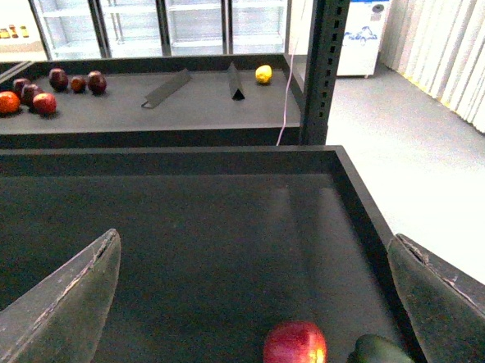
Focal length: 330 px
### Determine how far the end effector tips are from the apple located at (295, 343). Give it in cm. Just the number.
37.1

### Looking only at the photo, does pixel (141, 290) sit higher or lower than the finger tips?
lower

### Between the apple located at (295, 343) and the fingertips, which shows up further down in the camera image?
the apple located at (295, 343)

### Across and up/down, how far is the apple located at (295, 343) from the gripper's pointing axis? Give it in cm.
7.6 right, 32.2 down

